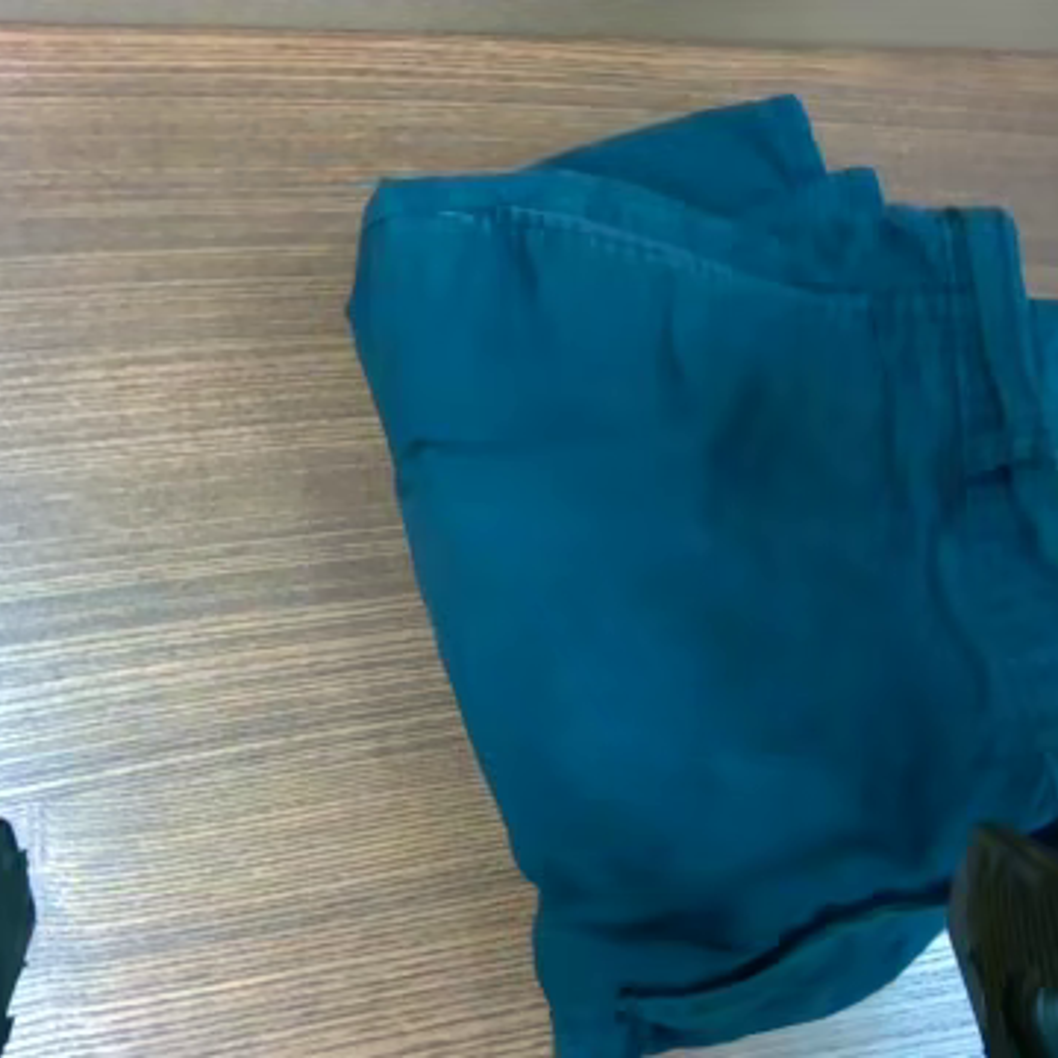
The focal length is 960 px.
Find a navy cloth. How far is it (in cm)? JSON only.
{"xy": [800, 656], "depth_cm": 31.1}
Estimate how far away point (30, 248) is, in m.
0.336
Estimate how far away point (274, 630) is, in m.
0.318
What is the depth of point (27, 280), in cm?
33.3
